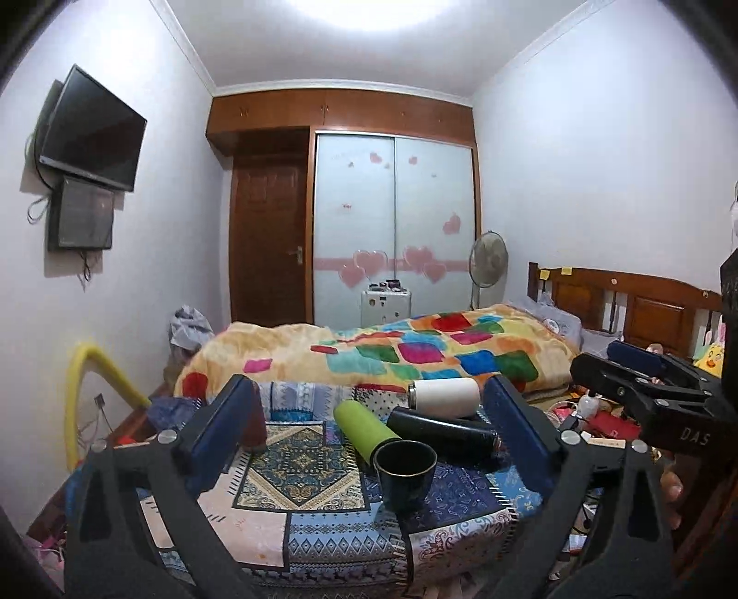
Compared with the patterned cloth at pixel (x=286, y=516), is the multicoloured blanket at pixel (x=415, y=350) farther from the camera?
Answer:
yes
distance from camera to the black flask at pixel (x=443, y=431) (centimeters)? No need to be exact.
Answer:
Somewhere near 41 cm.
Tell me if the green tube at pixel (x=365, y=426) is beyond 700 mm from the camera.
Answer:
no
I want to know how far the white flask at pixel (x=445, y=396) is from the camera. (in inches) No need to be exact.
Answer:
Looks like 20 in.
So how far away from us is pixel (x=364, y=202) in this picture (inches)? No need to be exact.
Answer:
Around 92 in.
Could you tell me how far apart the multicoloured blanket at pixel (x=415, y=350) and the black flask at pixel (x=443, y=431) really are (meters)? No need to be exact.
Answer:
Around 0.64 m, point to point.
